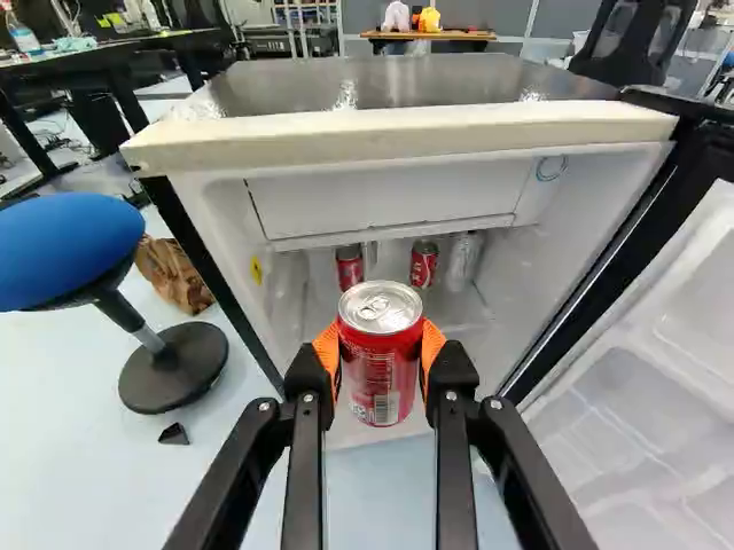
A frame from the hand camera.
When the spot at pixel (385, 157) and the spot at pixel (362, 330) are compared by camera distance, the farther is the spot at pixel (385, 157).
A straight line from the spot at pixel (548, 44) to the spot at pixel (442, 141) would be 333.7 cm long.
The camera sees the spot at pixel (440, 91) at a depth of 28.0 cm.
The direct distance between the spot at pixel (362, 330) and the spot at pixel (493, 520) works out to 77.1 cm.
